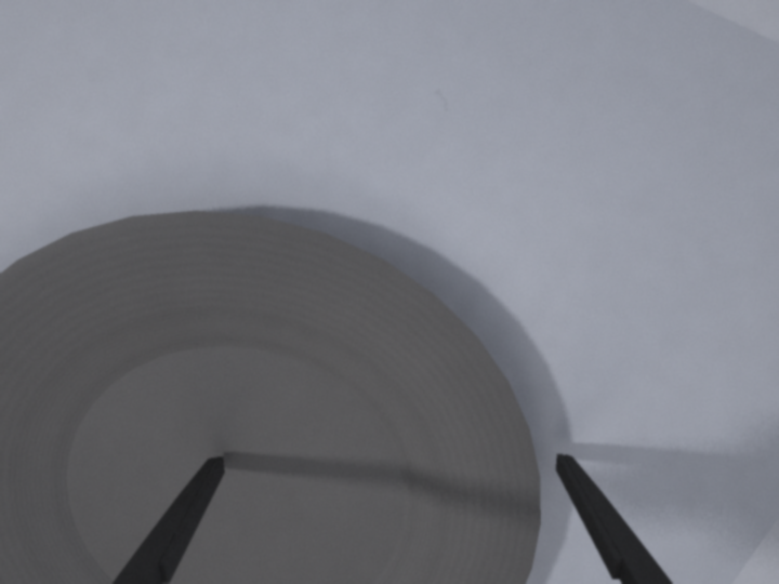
Input: Is the plate near 263,384 on the gripper's line, within 2 centimeters? Reply YES or NO.
Output: NO.
Input: Determine whether the point at 710,429 is within 6 centimeters of the end-effector fingertips. Reply YES or NO.
Output: NO.
Input: Looking at this frame, should the TCP go left to align with the point at 617,492? Reply YES or NO.
Output: NO.
